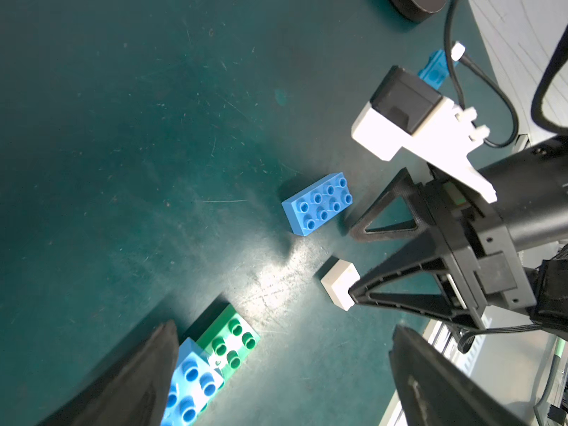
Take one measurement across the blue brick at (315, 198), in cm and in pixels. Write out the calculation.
Physical span ≈ 3.5 cm
Edges: (308, 187), (328, 220)
Span in the image = sqrt((328 - 308)^2 + (220 - 187)^2) = 39 px
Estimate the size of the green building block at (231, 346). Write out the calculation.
Physical span ≈ 3.6 cm
Edges: (209, 326), (245, 358)
Span in the image = sqrt((245 - 209)^2 + (358 - 326)^2) = 48 px
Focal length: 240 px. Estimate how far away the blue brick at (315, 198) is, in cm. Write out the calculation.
Distance = focal length * physical span / span in the image = 240 * 3.5 / 39 = 21.5 cm
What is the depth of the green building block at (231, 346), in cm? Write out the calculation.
Distance = focal length * physical span / span in the image = 240 * 3.6 / 48 = 18.0 cm
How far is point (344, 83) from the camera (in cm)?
25.6
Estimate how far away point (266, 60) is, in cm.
21.3
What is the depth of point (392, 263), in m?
0.171
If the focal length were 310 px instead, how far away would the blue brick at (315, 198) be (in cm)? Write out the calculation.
Distance = focal length * physical span / span in the image = 310 * 3.5 / 39 = 27.8 cm
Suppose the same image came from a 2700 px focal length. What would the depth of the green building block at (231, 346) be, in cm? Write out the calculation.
Distance = focal length * physical span / span in the image = 2700 * 3.6 / 48 = 202.5 cm
